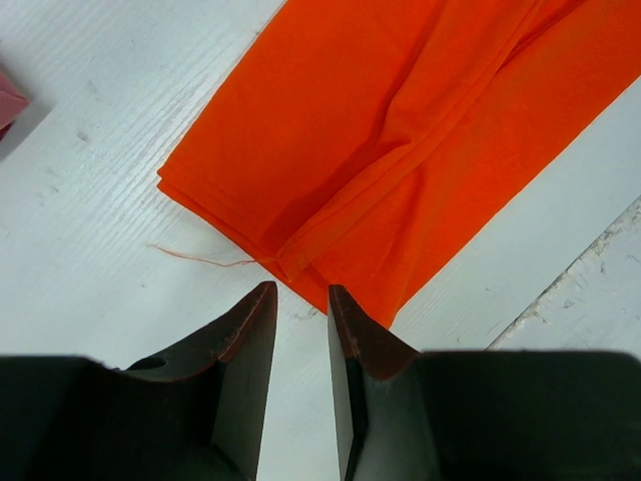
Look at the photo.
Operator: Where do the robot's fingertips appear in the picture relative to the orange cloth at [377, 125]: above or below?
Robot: below
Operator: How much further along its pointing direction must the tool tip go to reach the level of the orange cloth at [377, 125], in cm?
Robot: 14.7
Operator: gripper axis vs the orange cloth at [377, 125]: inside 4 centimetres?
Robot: no
